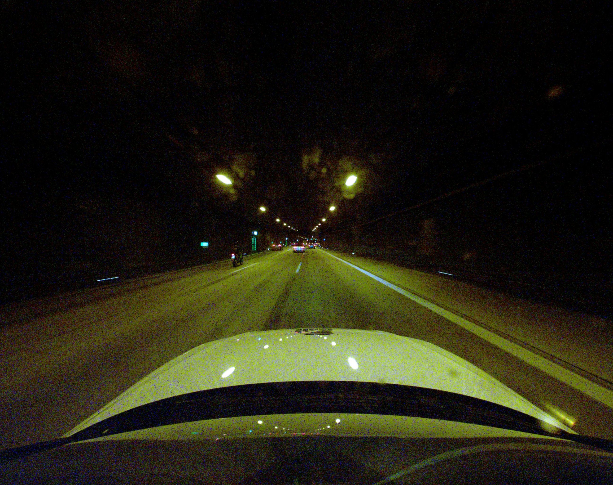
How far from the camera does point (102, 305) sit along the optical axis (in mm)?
5993

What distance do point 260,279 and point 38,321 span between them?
20.4 feet

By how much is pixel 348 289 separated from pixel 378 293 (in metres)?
1.08

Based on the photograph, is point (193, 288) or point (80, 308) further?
point (193, 288)

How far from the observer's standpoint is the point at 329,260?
20256 millimetres

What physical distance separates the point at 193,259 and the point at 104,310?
14.0 metres

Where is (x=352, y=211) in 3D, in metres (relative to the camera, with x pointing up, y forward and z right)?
(3.14, 24.85, 4.47)

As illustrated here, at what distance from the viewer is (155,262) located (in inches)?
548

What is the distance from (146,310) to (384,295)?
6.18 meters

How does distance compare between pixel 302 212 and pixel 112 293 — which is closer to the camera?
pixel 112 293

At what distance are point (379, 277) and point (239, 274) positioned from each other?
688 centimetres

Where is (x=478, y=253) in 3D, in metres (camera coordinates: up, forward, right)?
(-0.48, 9.11, 6.65)

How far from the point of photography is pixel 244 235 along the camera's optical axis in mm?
33444

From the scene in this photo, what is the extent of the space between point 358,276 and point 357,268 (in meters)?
3.63

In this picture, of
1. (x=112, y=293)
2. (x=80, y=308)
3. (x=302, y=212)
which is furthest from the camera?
(x=302, y=212)

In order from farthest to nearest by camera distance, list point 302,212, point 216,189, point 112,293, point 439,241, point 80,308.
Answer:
point 302,212 > point 216,189 > point 439,241 > point 112,293 > point 80,308

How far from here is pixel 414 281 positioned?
9.00m

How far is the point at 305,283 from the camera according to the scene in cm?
874

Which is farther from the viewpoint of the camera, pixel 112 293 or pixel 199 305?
pixel 112 293

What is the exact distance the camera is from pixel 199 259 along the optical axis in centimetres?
1961

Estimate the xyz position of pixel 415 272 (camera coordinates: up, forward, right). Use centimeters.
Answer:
(-156, 1176, 538)

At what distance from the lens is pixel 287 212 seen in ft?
85.0

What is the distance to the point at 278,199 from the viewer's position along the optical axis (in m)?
20.4
